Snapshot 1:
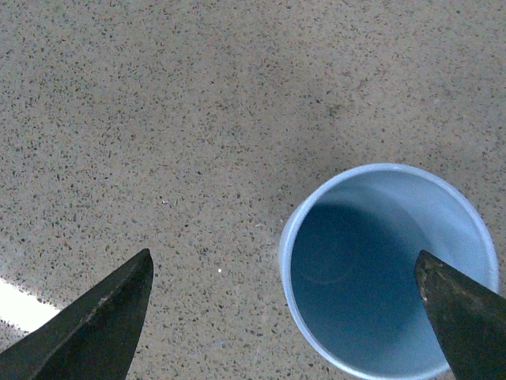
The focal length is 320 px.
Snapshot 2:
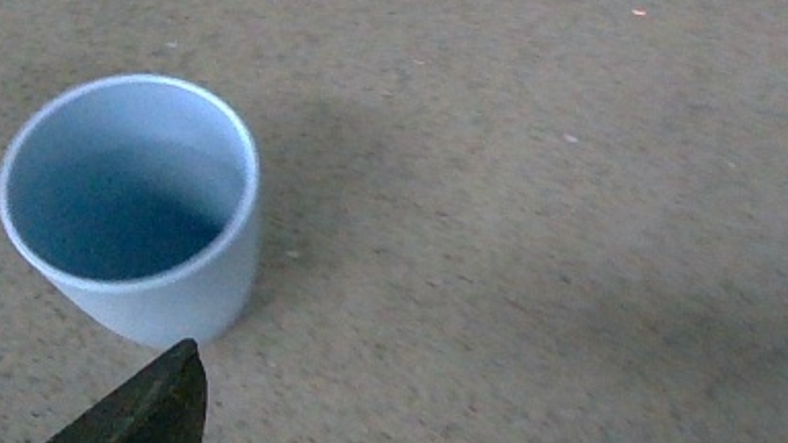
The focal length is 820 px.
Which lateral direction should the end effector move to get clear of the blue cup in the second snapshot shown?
right
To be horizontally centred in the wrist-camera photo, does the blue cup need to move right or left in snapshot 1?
left
